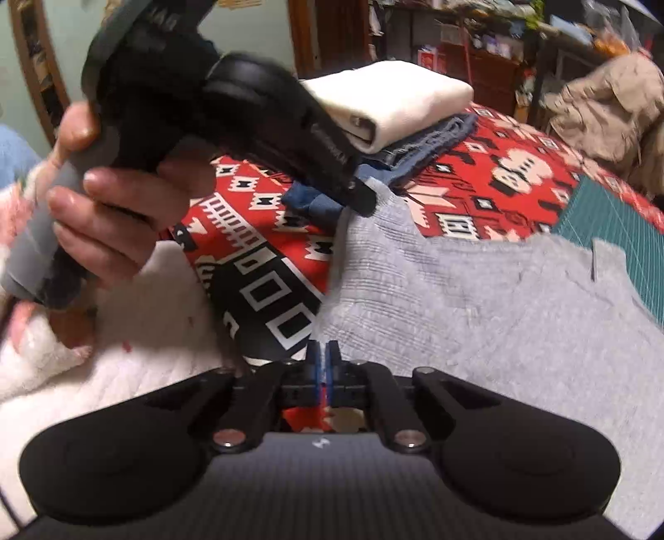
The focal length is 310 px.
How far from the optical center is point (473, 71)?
1.305 meters

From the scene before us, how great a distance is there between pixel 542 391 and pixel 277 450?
0.165m

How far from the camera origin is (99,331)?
18.8cm

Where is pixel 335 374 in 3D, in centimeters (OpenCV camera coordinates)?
(0.5, 3.4, 10.0)

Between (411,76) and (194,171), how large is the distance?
325 mm

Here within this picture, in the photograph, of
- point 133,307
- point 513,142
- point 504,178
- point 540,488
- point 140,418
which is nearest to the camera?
point 540,488

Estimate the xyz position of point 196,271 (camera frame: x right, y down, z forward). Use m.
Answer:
(-0.095, -0.002, 0.226)

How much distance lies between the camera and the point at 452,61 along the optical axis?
1.378 m

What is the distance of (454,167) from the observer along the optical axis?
1.001 feet

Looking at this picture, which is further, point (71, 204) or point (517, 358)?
point (517, 358)

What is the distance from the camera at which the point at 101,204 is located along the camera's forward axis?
0.340 ft

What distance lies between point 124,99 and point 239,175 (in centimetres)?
23.3

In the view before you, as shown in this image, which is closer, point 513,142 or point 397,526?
point 397,526

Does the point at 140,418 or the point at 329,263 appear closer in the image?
the point at 140,418

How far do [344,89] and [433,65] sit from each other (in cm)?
184.6

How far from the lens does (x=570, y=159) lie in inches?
12.89

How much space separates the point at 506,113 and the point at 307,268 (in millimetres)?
1775

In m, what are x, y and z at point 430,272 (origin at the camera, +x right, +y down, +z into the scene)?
(0.072, -0.001, 0.191)

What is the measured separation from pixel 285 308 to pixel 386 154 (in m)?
0.183

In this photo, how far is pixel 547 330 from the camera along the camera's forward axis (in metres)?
0.159

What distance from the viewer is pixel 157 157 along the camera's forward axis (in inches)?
4.45

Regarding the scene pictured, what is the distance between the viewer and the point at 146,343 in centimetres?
18.4

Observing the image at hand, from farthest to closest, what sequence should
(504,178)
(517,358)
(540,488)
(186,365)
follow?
1. (504,178)
2. (186,365)
3. (517,358)
4. (540,488)
